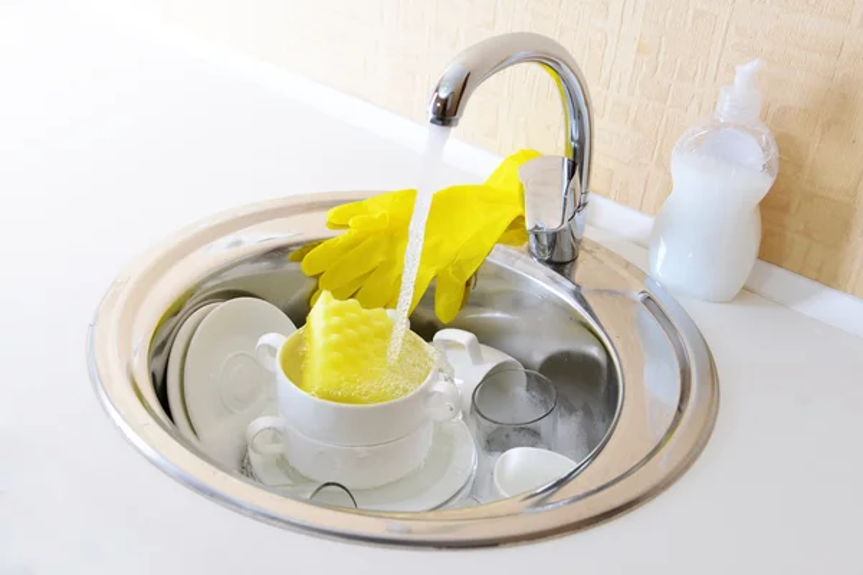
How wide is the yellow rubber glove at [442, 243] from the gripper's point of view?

12.1 cm

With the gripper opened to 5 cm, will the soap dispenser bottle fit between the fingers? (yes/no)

No

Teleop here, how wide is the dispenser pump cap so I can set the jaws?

3.1 cm

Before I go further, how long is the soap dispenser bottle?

19.5 cm

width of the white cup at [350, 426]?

13.8 cm

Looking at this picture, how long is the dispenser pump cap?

5.1 cm

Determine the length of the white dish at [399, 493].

17.1 cm

